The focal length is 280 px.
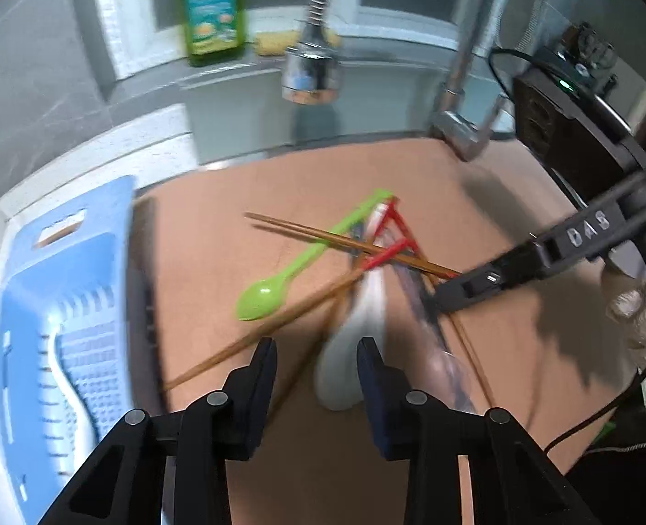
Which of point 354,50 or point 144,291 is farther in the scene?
point 354,50

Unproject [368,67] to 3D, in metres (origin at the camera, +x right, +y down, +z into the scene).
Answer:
(0.055, -0.235, 0.277)

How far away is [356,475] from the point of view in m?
0.148

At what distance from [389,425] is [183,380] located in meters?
0.164

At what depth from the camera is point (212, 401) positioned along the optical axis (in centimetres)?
7.3

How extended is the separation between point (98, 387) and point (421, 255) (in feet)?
1.022

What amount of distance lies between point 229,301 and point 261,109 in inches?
8.84

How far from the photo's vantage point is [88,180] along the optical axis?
30.5cm

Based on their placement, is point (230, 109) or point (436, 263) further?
point (230, 109)

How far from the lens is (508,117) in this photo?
47.7cm

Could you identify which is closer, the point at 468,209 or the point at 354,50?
the point at 468,209

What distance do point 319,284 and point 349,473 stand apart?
140 mm

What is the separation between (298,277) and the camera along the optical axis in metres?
0.215

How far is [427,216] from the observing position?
0.255m

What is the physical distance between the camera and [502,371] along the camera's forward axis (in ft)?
0.607

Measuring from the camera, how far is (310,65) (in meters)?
0.183

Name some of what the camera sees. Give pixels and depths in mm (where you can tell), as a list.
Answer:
- brown mat (213, 252): 225 mm
- blue slotted basket (51, 322)
- white ceramic spoon (355, 339)
- green spoon (277, 280): 209 mm
- green bottle (213, 14)

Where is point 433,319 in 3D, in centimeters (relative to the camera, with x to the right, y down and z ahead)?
(8.5, 4.3, 20.4)
